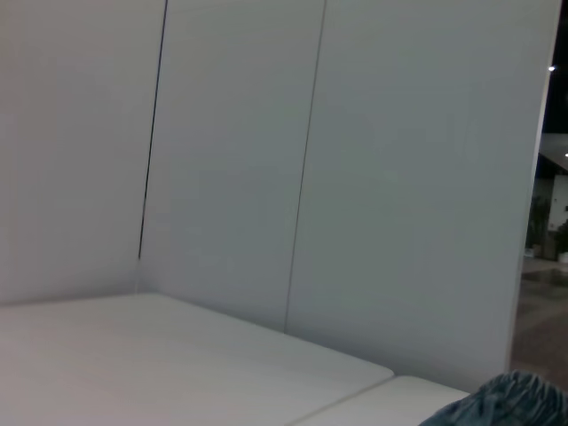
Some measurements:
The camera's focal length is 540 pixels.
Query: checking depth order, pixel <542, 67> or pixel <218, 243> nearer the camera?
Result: pixel <542, 67>
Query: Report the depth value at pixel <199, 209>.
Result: 1044 mm
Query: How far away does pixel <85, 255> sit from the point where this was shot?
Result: 1014 mm
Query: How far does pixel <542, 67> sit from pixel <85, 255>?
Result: 814 mm
